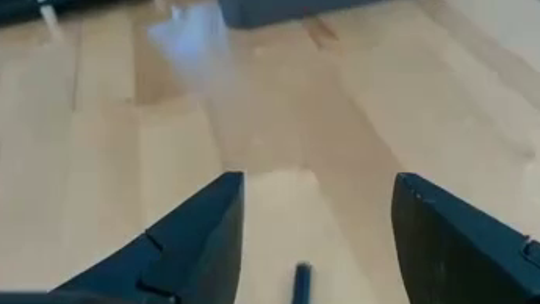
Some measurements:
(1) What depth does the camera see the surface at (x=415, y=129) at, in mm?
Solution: 299 millimetres.
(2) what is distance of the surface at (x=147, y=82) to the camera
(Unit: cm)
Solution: 38.2 centimetres.
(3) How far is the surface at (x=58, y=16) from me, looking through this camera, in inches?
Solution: 19.6 inches.
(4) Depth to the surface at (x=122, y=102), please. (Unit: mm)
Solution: 366 millimetres.
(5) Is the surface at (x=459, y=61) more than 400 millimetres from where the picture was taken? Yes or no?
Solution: No.
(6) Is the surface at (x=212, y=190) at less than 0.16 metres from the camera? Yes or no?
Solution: Yes.
